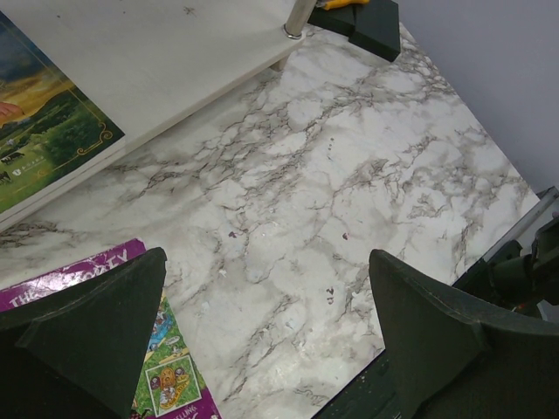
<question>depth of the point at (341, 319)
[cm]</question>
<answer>40.6 cm</answer>
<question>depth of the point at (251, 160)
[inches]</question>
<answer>17.7 in</answer>
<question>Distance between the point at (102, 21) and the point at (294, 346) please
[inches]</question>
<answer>16.3 in</answer>
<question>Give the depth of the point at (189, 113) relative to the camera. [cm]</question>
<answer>37.5 cm</answer>
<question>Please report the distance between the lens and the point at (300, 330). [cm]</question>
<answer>38.2 cm</answer>
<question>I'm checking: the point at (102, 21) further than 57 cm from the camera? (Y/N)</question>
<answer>N</answer>
